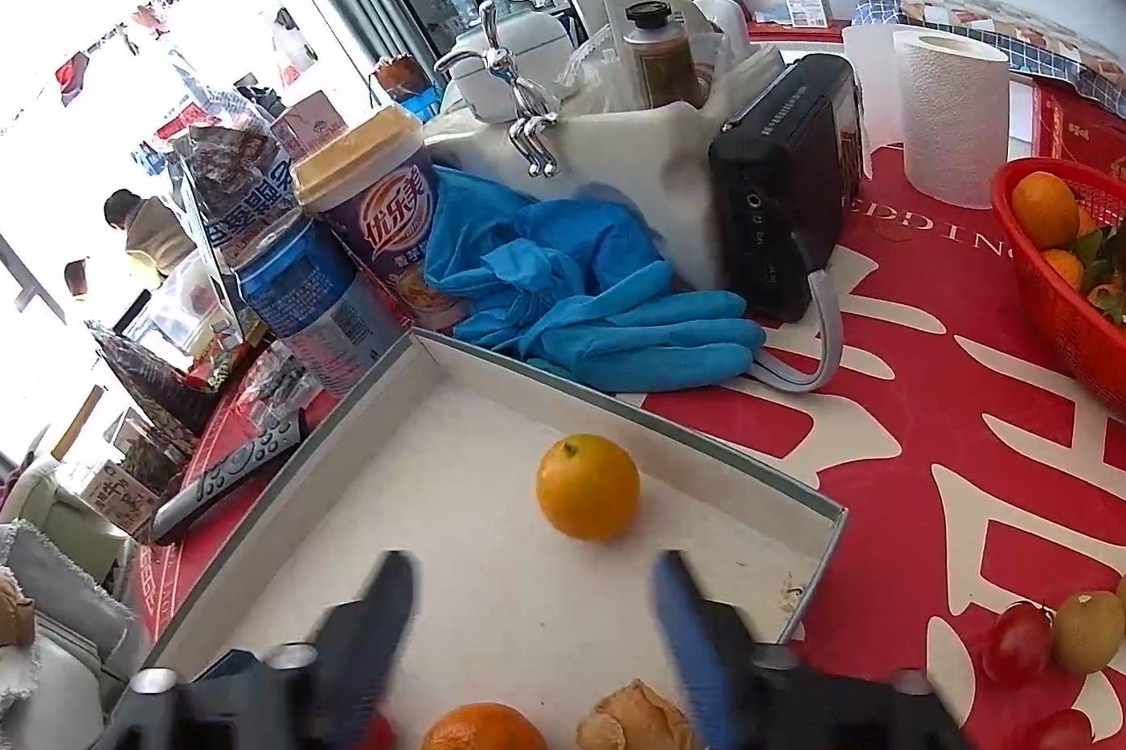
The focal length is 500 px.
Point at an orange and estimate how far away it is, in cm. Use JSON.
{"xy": [587, 487], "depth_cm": 14.9}
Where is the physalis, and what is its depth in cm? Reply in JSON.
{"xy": [637, 731], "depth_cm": 10.6}
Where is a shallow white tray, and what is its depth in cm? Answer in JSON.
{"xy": [810, 518], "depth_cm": 11.8}
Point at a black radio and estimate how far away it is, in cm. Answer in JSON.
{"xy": [786, 189], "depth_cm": 14.5}
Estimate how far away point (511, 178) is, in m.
0.226
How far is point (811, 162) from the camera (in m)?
0.152
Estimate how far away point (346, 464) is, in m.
0.238
